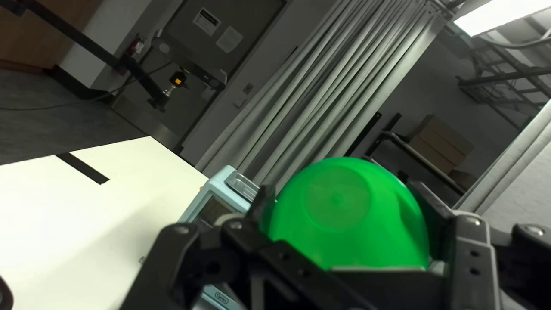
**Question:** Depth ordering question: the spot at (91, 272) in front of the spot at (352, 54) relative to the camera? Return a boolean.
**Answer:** true

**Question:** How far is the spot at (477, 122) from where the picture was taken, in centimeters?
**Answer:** 301

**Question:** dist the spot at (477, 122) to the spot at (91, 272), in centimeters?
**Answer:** 340

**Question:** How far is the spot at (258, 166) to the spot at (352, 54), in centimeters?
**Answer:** 124

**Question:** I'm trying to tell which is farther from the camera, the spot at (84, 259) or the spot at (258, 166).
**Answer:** spot at (258, 166)

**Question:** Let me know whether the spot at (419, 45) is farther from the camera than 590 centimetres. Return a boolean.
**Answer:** false

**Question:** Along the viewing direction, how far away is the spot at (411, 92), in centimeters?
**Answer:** 297

